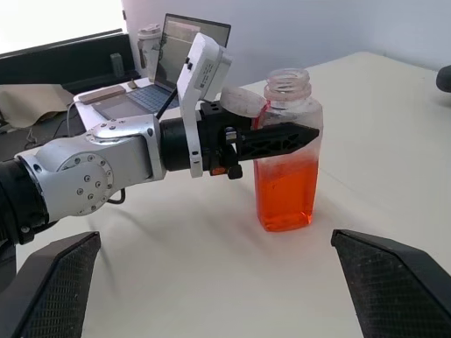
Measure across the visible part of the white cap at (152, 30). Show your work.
Real size ≈ 8.3 cm
Edge pixels: (137, 34), (161, 29)
Apparent size = sqrt((161 - 137)^2 + (34 - 29)^2) = 25 px
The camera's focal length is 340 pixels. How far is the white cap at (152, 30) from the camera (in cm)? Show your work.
Distance from the camera = focal length * real size / apparent size = 340 * 8.3 / 25 = 112.9 cm
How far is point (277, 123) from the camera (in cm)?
29.1
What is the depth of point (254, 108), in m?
0.288
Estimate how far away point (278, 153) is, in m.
0.297
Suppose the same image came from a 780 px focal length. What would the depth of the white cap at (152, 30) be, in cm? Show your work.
Distance from the camera = focal length * real size / apparent size = 780 * 8.3 / 25 = 259.0 cm
